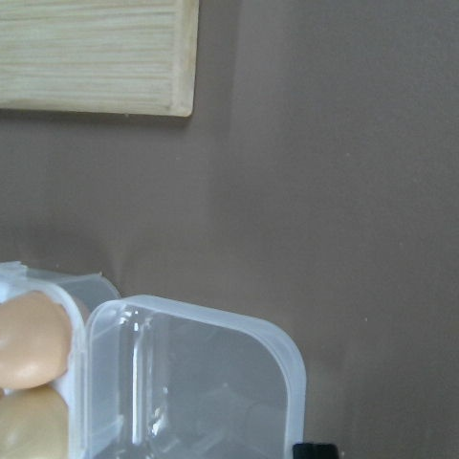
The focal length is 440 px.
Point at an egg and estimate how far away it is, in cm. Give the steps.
Pixel: (21, 341)
Edges: (20, 295), (20, 388)
Apparent span = 388 - 295 = 93 px
Physical span: about 4.1 cm
Distance = focal length * physical span / apparent span = 440 * 4.1 / 93 = 19.4 cm
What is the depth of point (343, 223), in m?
0.19
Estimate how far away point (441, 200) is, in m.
0.18
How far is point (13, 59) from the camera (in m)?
0.22
